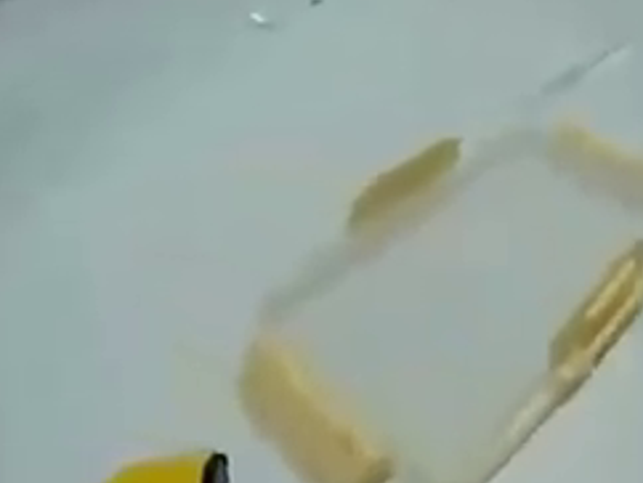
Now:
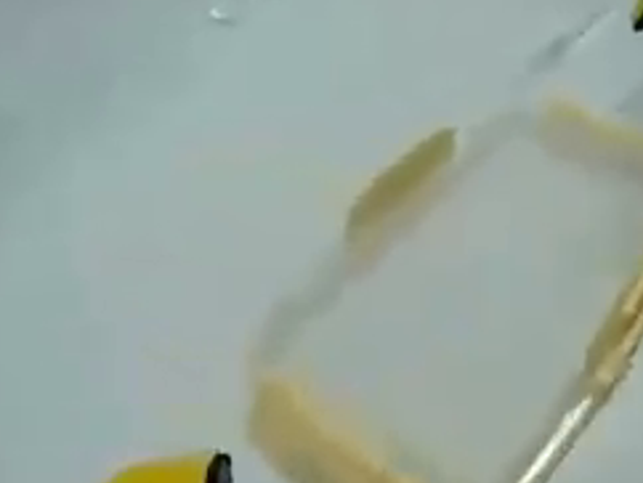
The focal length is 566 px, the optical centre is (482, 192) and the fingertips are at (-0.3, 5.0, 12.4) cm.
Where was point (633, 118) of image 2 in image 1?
[636, 144]
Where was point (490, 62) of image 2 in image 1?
[507, 82]
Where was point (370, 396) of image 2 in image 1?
[352, 375]
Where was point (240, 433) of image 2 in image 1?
[229, 393]
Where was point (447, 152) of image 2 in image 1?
[451, 160]
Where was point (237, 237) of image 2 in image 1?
[250, 223]
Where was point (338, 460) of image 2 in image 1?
[315, 430]
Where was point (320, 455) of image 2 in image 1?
[299, 425]
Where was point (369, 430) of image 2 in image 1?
[348, 406]
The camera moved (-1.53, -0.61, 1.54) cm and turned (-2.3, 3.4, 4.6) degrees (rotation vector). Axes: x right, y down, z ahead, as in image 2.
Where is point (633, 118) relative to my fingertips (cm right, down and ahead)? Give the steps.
In image 1: (636, 144)
Lens distortion: small
With the camera's turn undone = (636, 144) rotated by (2.3, -3.4, -4.6) degrees = (596, 111)
Disparity in x = 596 − 633 = -37 px
Pixels from centre = 596 − 482 = 114 px
Depth = (focal length × move right − pixels from centre × move ahead) ÷ disparity = (566 × (-1.53) − 114 × 1.54) ÷ (-37) = (-865.98 − 175.56) ÷ (-37) = -1041.54 ÷ (-37) = 28.1 cm
Right of the camera ≈ 7.8 cm
Down from the camera ≈ -3.8 cm
Offset = (right, down, depth) − fingertips = (7.8, -3.8, 28.1) − (-0.3, 5.0, 12.4) = (8.1, -8.8, 15.7) cm
Between the fingers? no
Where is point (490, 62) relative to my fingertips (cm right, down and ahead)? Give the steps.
In image 1: (507, 82)
Lens distortion: small
With the camera's turn undone = (507, 82) rotated by (2.3, -3.4, -4.6) degrees = (464, 58)
Disparity in x = 464 − 490 = -26 px
Pixels from centre = 464 − 482 = -18 px
Depth = (focal length × move right − pixels from centre × move ahead) ÷ disparity = (566 × (-1.53) − (-18) × 1.54) ÷ (-26) = (-865.98 − (-27.72)) ÷ (-26) = -838.26 ÷ (-26) = 32.2 cm
Right of the camera ≈ 0.5 cm
Down from the camera ≈ -7.6 cm
Offset = (right, down, depth) − fingertips = (0.5, -7.6, 32.2) − (-0.3, 5.0, 12.4) = (0.8, -12.6, 19.8) cm
Between the fingers? no
